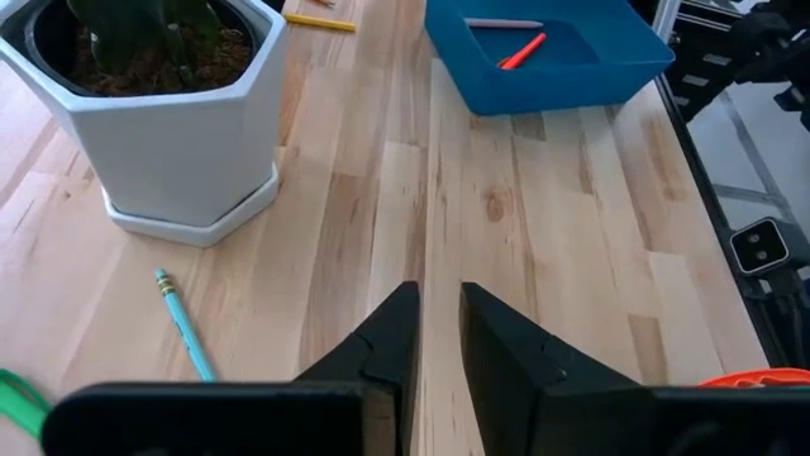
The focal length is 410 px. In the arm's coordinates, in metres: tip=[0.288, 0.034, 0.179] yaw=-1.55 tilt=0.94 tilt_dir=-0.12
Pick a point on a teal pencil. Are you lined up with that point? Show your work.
Teal pencil: at (187, 338)
Spot straight below the gripper: (366, 419)
Error right in the image ≈ -0.121 m
Error up in the image ≈ 0.043 m
Image right, in the arm's axes = (cos(yaw), sin(yaw)) = (cos(-1.55), sin(-1.55)) = (0.021, -1.000)
Image up, in the arm's axes = (-sin(yaw), cos(yaw)) = (1.000, 0.021)
Move = error right * image right + error up * image up = -0.121 * (0.021, -1.000) + 0.043 * (1.000, 0.021) = (0.040, 0.122) m
Goal = tip + move = (0.288, 0.034) + (0.040, 0.122) = (0.328, 0.156) m
Distance to move = sqrt(0.040^2 + 0.122^2) = 0.128 m
Lined up (within 0.02 m)? 0.128 >= 0.02, so no
